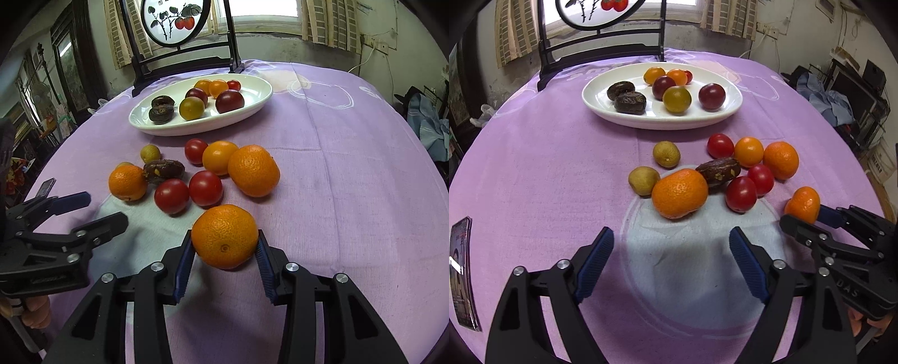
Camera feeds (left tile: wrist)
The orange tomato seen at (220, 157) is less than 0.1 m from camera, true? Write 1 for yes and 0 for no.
0

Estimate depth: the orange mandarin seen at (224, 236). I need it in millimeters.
96 mm.

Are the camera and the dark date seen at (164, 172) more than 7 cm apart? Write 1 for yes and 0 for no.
1

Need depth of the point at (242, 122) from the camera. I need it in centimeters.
23.7 cm.

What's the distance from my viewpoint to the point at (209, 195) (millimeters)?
141 mm.

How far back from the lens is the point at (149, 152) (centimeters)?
19.1 cm.

